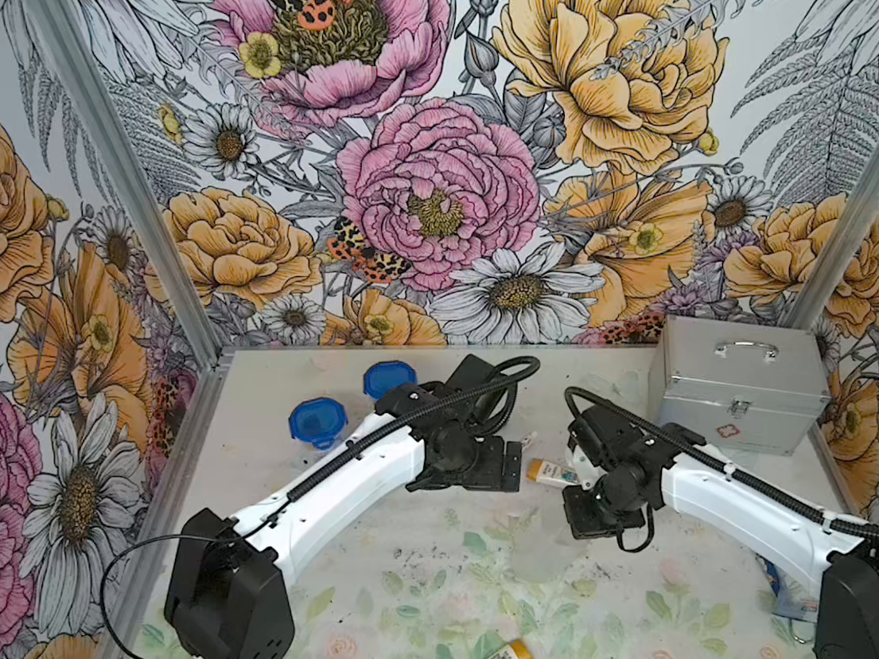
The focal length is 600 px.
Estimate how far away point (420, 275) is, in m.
1.144
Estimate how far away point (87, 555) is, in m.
0.880
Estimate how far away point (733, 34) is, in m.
0.834
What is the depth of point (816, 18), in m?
0.822
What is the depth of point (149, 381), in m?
1.055
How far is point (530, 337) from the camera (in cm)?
126.7
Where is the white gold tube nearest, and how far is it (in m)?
(515, 658), 0.826 m
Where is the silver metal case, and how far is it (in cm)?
(763, 387), 98.4 cm
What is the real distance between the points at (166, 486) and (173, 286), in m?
0.365
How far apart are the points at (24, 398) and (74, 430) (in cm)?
10.6
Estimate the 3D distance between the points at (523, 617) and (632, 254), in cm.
66.1
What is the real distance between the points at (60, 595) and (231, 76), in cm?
76.6
